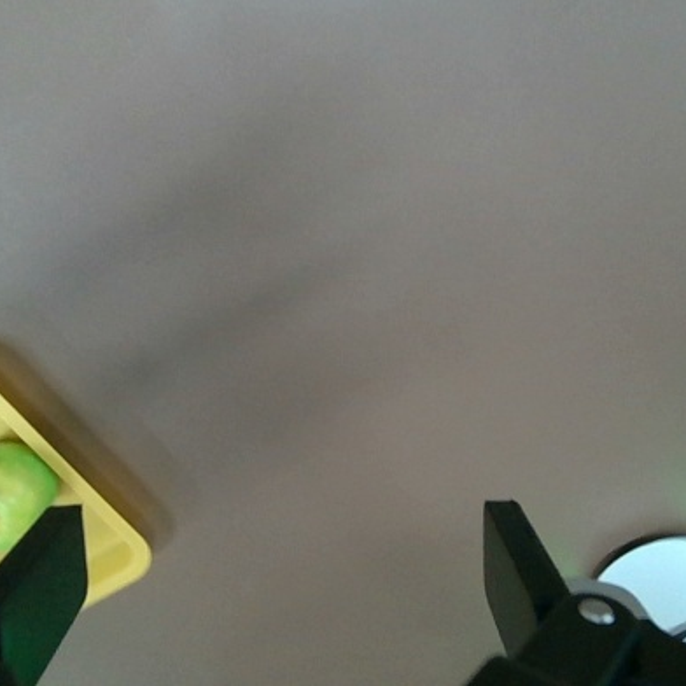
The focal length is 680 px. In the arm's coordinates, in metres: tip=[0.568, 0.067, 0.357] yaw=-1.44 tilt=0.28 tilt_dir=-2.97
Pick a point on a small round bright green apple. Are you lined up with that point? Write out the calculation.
Small round bright green apple: at (7, 485)
Going straight down, the gripper lands at: (302, 160)
Offset right in the picture ≈ -0.234 m
Offset up in the picture ≈ -0.232 m
Picture right, in the arm's axes = (cos(yaw), sin(yaw)) = (cos(-1.44), sin(-1.44)) = (0.130, -0.991)
Picture up, in the arm's axes = (-sin(yaw), cos(yaw)) = (0.991, 0.130)
Move = offset right × picture right + offset up × picture up = -0.234 × (0.130, -0.991) + (-0.232) × (0.991, 0.130) = (-0.260, 0.202) m
Target = tip + move = (0.568, 0.067) + (-0.260, 0.202) = (0.308, 0.269) m
Distance to move = √((-0.260)² + 0.202²) = 0.329 m
Lined up (within 0.02 m)? 0.329 ≥ 0.02, so no
